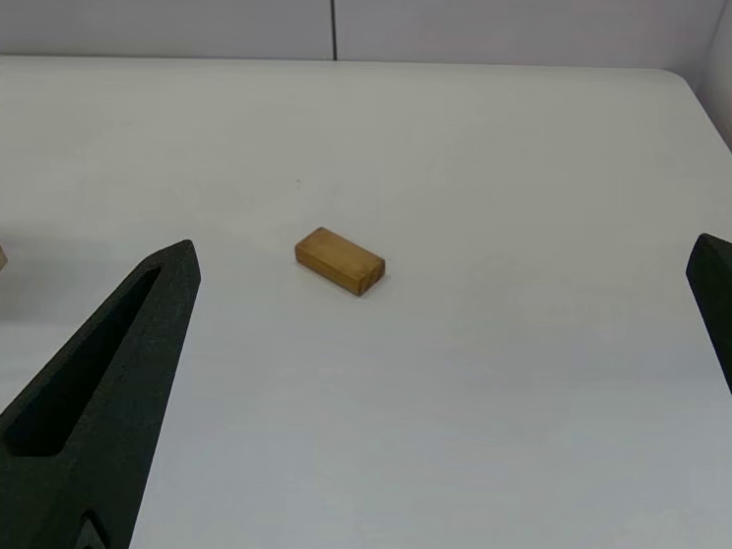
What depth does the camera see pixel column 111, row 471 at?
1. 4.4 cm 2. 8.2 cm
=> 2. 8.2 cm
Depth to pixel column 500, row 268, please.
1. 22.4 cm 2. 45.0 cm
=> 2. 45.0 cm
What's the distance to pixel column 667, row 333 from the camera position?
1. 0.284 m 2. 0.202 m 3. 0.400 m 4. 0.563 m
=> 3. 0.400 m
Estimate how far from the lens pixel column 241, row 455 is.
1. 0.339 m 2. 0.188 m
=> 1. 0.339 m
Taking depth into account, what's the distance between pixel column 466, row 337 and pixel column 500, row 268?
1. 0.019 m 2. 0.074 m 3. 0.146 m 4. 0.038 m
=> 2. 0.074 m
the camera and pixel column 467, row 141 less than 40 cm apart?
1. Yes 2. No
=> 2. No
